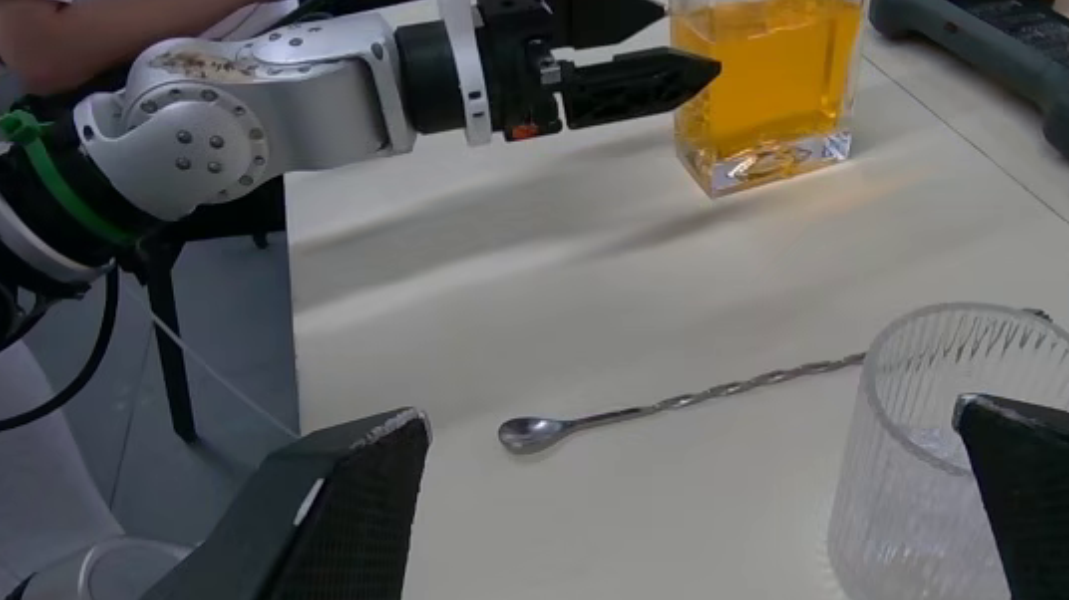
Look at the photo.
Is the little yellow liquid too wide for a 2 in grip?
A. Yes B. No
A. Yes
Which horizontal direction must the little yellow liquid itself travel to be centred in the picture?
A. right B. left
B. left
